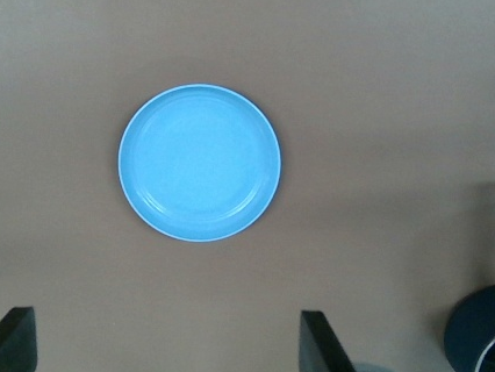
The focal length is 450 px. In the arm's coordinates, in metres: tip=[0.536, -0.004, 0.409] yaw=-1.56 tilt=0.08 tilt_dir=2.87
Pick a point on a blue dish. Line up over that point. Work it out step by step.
Blue dish: at (199, 164)
Where the gripper would land: (197, 142)
Gap right in the picture ~ 0.003 m
Gap up in the picture ~ -0.029 m
Picture right, in the arm's axes = (cos(yaw), sin(yaw)) = (cos(-1.56), sin(-1.56)) = (0.011, -1.000)
Picture up, in the arm's axes = (-sin(yaw), cos(yaw)) = (1.000, 0.011)
Move = gap right * picture right + gap up * picture up = 0.003 * (0.011, -1.000) + (-0.029) * (1.000, 0.011) = (-0.029, -0.003) m
New position = tip + move = (0.536, -0.004) + (-0.029, -0.003) = (0.507, -0.007) m
Length of the move = sqrt((-0.029)**2 + (-0.003)**2) = 0.029 m
Already lined up (within 0.02 m)? 0.029 >= 0.02, so no
